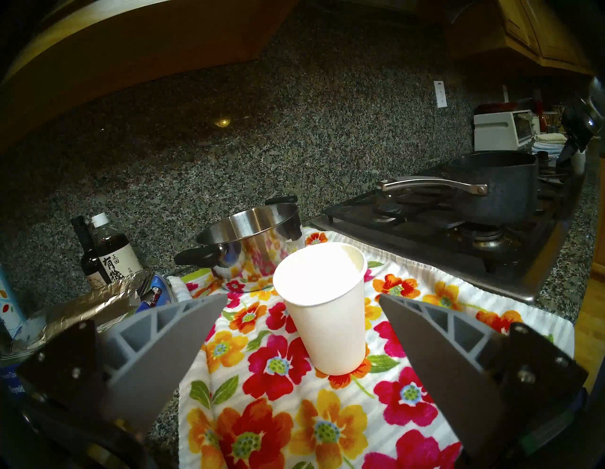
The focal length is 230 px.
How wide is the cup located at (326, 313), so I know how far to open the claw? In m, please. That'd be about 0.066 m.
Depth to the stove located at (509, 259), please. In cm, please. 25.6 cm from the camera.
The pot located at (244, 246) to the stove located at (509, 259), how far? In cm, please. About 35.9 cm.
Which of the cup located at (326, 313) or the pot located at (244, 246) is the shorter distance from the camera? The cup is in front.
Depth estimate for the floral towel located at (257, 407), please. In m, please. About 0.195 m from the camera.
